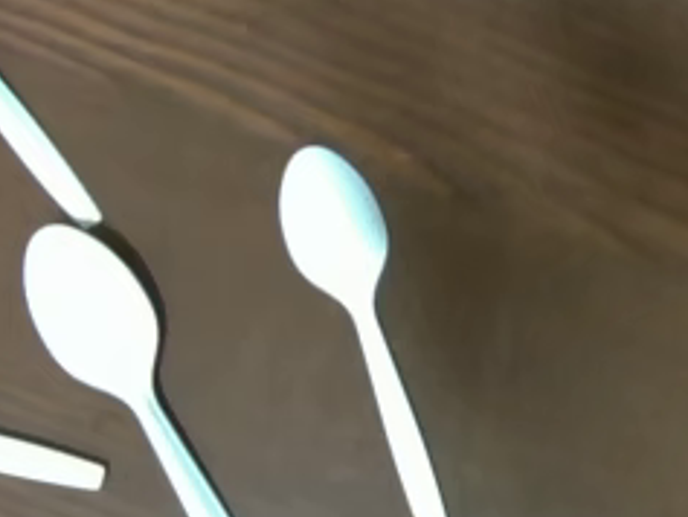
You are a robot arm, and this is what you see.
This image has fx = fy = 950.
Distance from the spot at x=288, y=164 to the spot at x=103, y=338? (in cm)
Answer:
9.4 centimetres
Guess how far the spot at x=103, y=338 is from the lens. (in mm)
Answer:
362 millimetres
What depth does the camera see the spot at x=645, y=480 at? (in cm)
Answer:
33.9 centimetres
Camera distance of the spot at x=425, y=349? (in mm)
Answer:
357 millimetres
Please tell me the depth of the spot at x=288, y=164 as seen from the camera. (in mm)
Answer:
381 millimetres
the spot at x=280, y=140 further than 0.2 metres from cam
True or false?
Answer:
true
